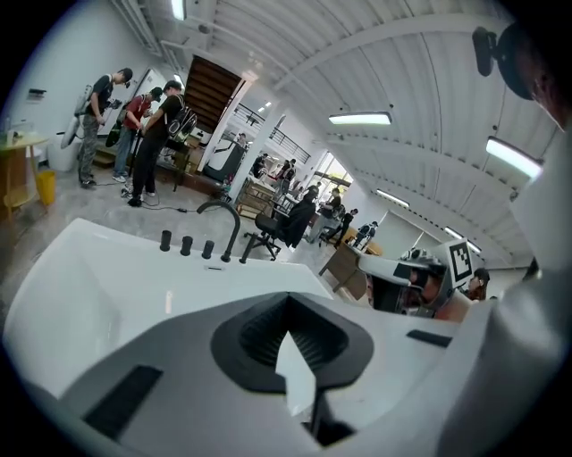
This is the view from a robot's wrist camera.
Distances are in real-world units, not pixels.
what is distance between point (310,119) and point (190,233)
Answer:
3165 mm
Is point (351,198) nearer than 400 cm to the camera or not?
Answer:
No
